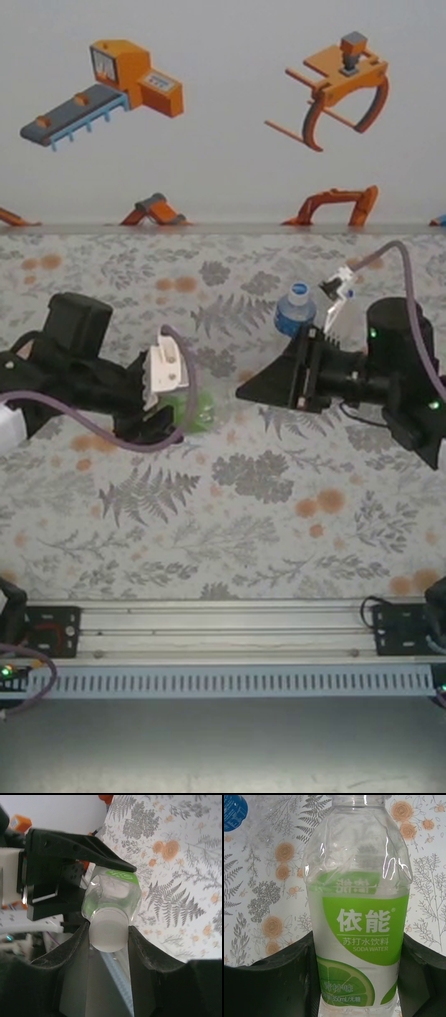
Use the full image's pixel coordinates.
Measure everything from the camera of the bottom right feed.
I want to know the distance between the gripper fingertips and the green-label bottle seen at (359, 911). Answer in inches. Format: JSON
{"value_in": 2.6}

